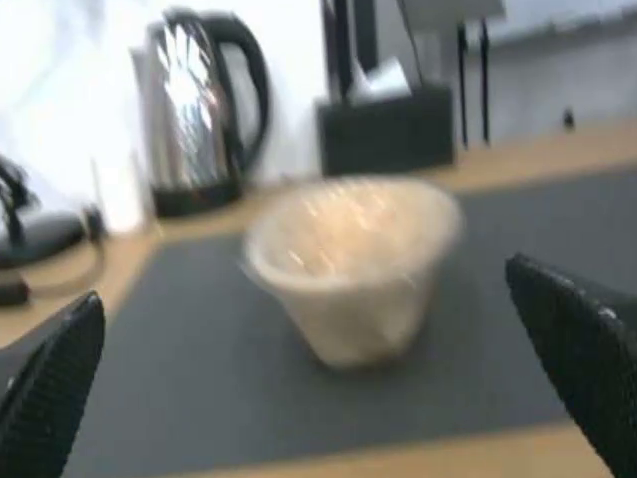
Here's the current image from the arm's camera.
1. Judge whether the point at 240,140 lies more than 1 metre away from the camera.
no
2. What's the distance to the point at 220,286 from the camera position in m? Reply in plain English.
About 0.502 metres from the camera.
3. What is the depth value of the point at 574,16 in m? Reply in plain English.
About 2.693 metres.
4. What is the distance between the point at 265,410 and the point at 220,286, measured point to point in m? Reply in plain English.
I'd say 0.202 metres.
